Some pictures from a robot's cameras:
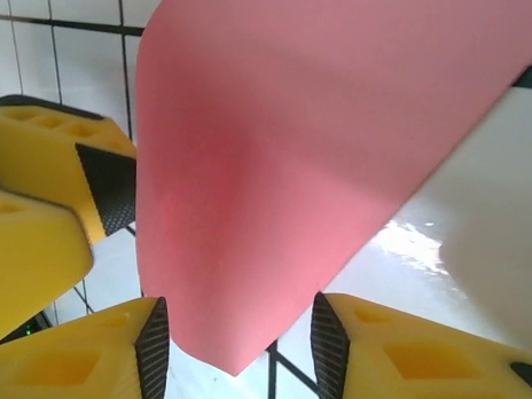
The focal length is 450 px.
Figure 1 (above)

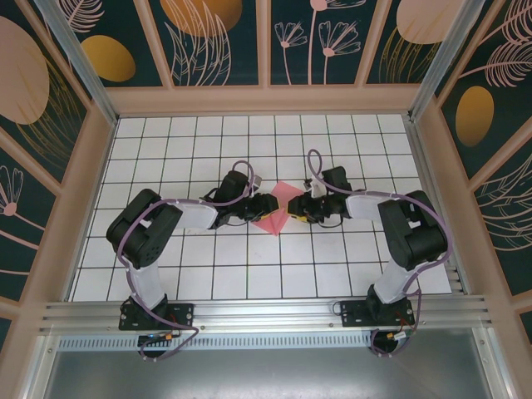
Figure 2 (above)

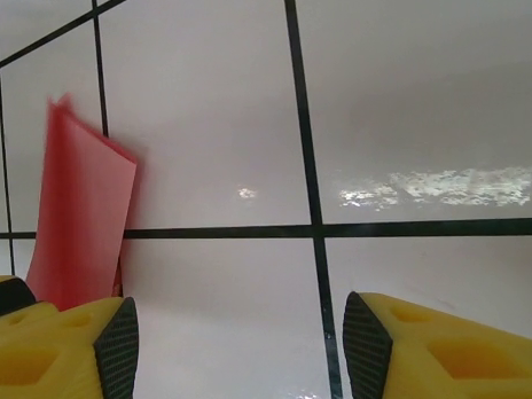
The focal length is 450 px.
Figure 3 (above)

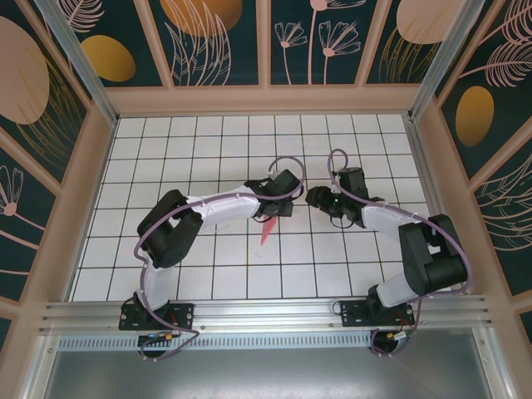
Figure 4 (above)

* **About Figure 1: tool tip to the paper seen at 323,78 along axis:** 4.0 centimetres
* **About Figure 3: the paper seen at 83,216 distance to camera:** 20.8 centimetres
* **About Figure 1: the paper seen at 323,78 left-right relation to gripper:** right
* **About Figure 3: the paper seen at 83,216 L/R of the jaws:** left
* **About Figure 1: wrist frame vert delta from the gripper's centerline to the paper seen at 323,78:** up by 3.9 centimetres
